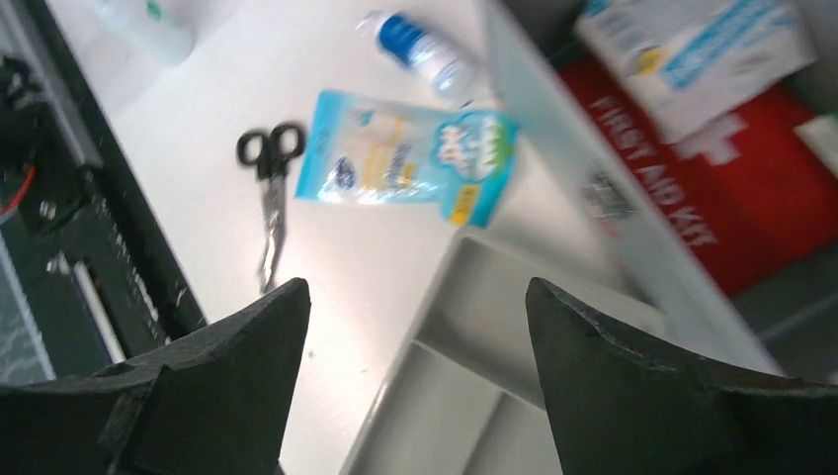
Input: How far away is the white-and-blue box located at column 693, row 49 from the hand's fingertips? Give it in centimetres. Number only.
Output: 22.5
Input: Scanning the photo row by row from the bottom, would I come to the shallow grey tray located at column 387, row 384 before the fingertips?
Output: yes
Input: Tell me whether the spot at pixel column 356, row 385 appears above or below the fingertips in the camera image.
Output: below
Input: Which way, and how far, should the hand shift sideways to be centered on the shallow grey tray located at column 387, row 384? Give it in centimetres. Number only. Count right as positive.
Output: -2.2
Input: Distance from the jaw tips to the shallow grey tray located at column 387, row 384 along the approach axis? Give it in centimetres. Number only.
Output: 2.6
